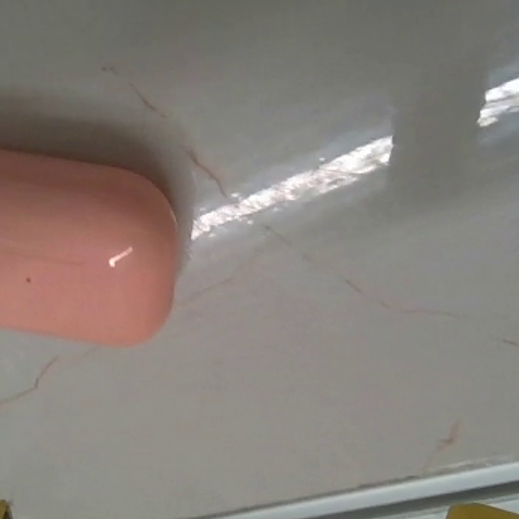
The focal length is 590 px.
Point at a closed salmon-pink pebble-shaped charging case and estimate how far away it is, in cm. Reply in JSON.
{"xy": [42, 245], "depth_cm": 12.1}
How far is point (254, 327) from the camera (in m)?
0.154
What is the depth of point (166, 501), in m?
0.213
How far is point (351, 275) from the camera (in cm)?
13.9
